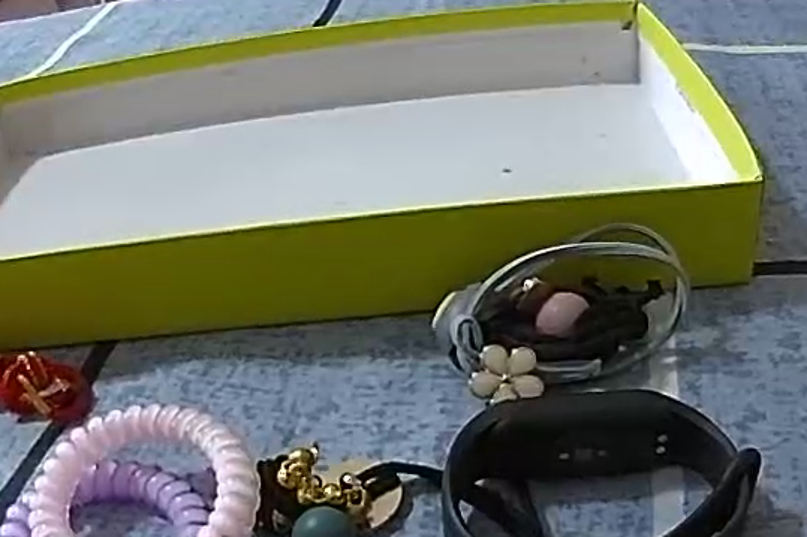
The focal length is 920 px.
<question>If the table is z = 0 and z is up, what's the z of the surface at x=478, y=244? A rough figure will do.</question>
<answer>2cm.</answer>
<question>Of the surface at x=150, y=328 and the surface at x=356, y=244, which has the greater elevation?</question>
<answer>The surface at x=356, y=244.</answer>
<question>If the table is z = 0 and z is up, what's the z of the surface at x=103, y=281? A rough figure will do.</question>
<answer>2cm.</answer>
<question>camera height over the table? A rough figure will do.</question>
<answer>15cm.</answer>
